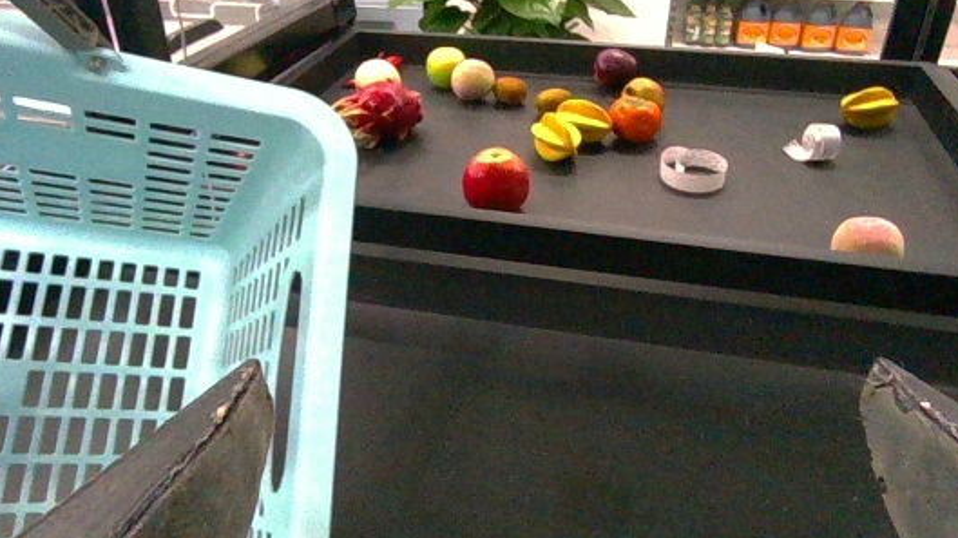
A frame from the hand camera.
the basket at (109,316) lateral offset from jaws ... left by 0.25 m
